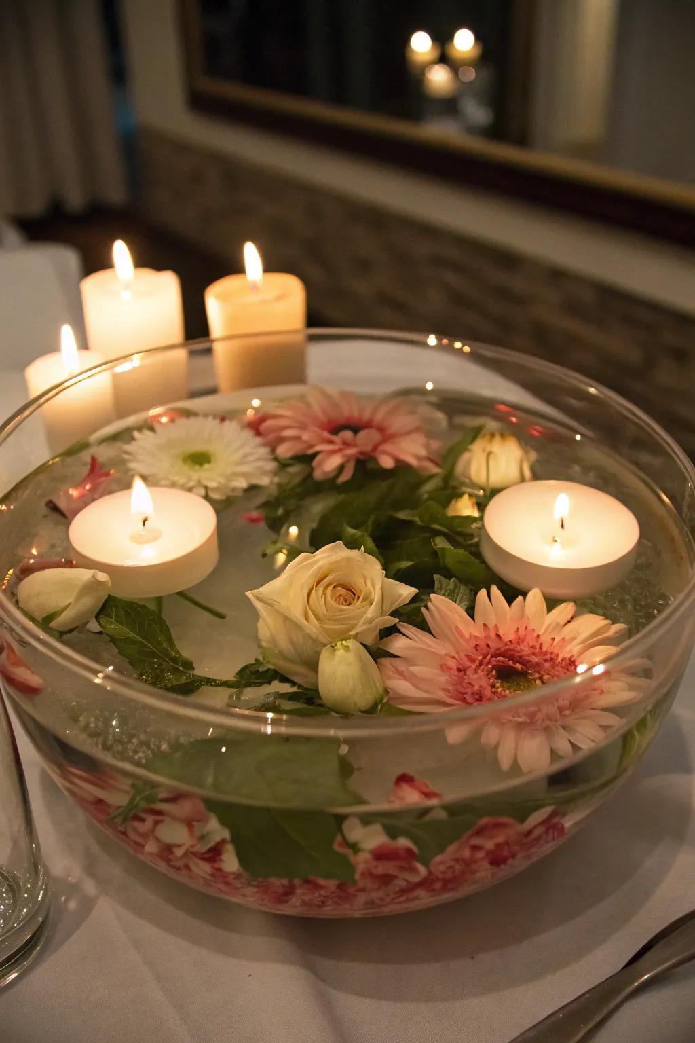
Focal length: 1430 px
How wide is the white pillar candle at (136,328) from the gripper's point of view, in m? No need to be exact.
0.06 m.
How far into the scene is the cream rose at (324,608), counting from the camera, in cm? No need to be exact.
55 cm.
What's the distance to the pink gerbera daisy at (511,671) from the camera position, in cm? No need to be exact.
55 cm.
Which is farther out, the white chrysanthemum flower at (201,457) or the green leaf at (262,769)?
The white chrysanthemum flower.
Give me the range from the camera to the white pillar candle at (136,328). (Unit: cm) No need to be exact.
88 cm.
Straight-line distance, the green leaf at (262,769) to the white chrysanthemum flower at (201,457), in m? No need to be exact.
0.26 m.
